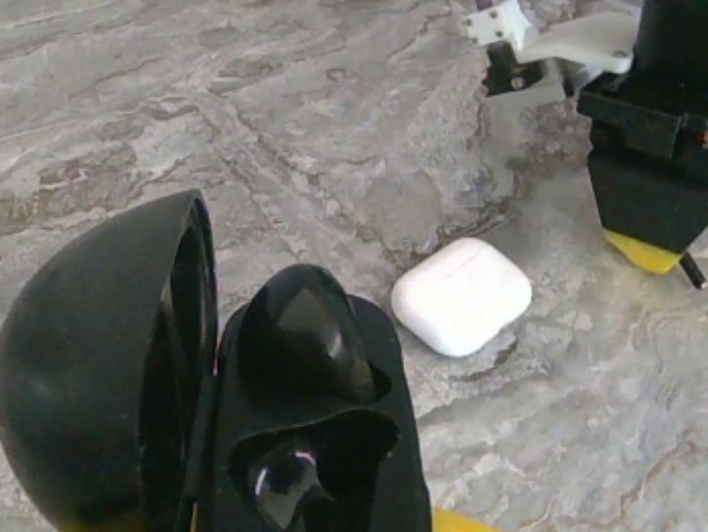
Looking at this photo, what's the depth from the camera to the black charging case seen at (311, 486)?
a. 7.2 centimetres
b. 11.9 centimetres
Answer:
a. 7.2 centimetres
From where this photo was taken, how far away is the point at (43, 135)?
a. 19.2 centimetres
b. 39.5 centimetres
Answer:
b. 39.5 centimetres
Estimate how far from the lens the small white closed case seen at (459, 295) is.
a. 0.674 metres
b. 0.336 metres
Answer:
b. 0.336 metres
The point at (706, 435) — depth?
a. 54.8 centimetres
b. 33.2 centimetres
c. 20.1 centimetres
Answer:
b. 33.2 centimetres
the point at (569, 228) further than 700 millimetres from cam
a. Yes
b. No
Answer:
b. No
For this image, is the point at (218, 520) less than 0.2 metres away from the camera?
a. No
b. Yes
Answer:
b. Yes
